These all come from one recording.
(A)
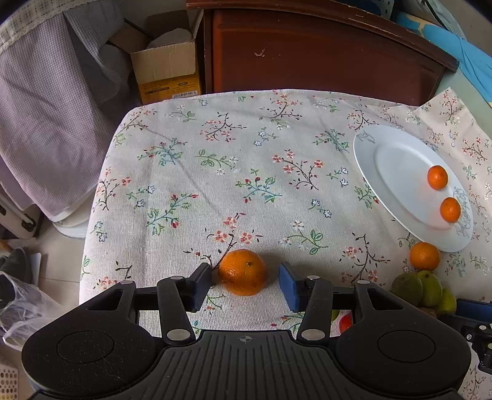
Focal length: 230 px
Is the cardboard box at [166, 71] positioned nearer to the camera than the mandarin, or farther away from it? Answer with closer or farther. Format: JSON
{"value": "farther"}

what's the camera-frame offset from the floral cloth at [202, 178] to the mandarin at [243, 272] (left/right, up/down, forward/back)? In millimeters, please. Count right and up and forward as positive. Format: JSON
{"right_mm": 41, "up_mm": -70, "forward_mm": -82}

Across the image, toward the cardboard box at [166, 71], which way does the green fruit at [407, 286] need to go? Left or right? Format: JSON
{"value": "left"}

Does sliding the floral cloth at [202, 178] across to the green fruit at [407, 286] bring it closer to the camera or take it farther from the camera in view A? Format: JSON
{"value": "closer"}

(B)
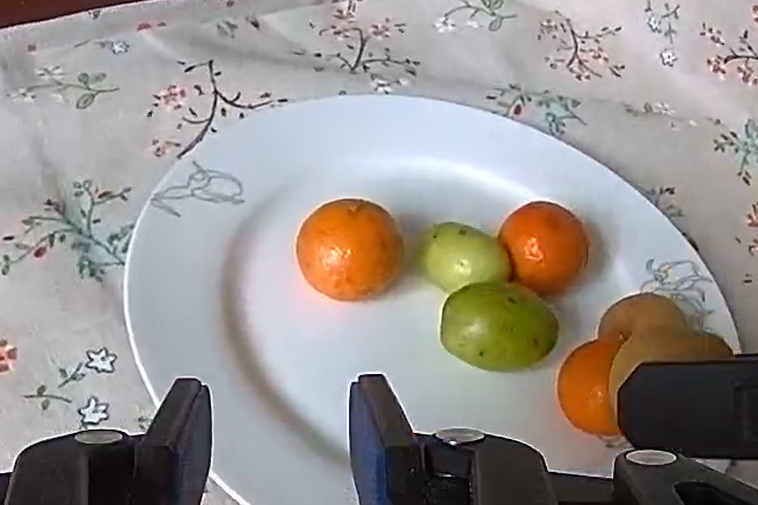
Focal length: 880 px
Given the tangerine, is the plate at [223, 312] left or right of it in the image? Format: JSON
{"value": "left"}

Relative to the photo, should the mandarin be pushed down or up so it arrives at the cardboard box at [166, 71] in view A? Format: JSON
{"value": "up"}

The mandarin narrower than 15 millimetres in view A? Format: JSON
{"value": false}

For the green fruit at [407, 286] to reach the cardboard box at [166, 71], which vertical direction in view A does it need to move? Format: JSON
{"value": "up"}

